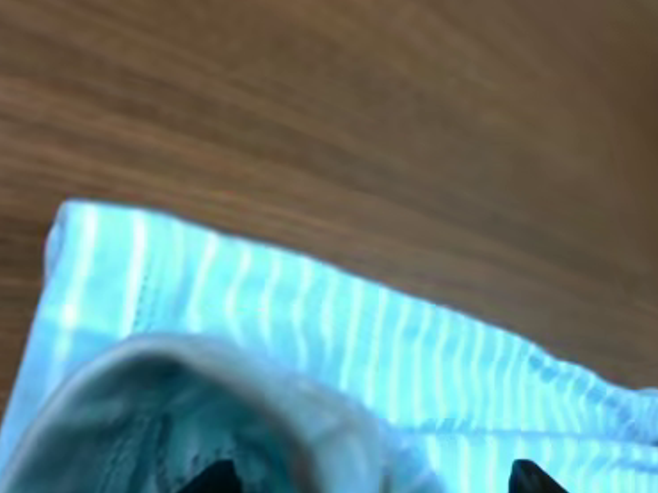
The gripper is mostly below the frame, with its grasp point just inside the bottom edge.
Question: What is the separation between the fingertips and the striped cloth at (488, 404)?
Options: 0.114 meters | 0.057 meters
Answer: 0.114 meters

